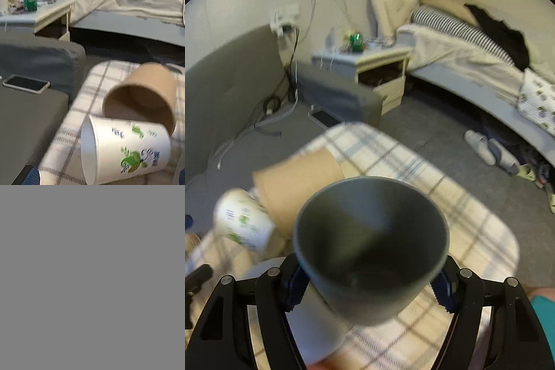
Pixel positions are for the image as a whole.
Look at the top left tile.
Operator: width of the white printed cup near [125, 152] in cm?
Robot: Somewhere near 5.8 cm.
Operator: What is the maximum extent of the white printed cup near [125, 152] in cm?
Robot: 9.7 cm or so.
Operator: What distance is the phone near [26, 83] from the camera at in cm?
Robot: I'd estimate 63.8 cm.
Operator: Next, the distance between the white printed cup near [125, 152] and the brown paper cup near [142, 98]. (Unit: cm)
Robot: About 10.8 cm, straight-line.
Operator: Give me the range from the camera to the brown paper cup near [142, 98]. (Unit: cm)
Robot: 25.9 cm from the camera.
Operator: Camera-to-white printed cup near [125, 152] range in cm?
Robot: Somewhere near 17.1 cm.
